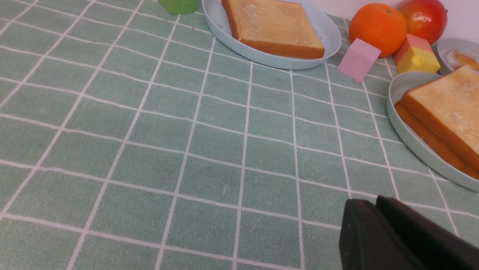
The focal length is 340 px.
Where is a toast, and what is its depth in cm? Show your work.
Pixel: (270, 24)
Endpoints: (229, 21), (316, 32)
Apparent size = √((316 - 229)² + (32 - 21)²) = 88 px
Real size ≈ 10.9 cm
Depth = focal length × real size / apparent size = 340 × 10.9 / 88 = 42.1 cm
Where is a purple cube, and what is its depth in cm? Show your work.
Pixel: (361, 54)
Endpoints: (348, 76), (368, 43)
Apparent size = √((368 - 348)² + (76 - 43)²) = 39 px
Real size ≈ 4.6 cm
Depth = focal length × real size / apparent size = 340 × 4.6 / 39 = 40.1 cm
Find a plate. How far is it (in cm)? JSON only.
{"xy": [325, 27], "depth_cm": 47.5}
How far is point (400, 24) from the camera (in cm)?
45.2
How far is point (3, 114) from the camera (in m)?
0.255
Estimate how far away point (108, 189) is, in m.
0.235
